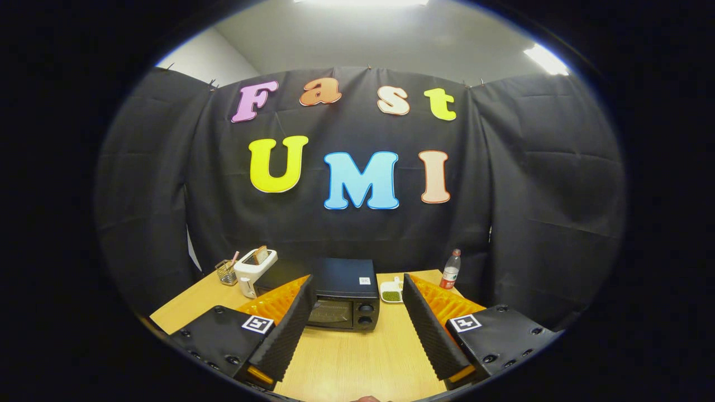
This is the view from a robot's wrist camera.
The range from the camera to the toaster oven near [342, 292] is 37.5 cm.
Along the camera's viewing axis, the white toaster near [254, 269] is 48.1 cm out.
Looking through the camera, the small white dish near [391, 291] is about 62.3 cm away.
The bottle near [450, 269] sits 61.4 cm from the camera.
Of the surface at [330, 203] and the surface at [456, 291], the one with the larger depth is the surface at [330, 203].
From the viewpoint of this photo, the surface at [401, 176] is 88.1 cm away.
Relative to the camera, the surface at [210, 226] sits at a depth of 72.6 cm.
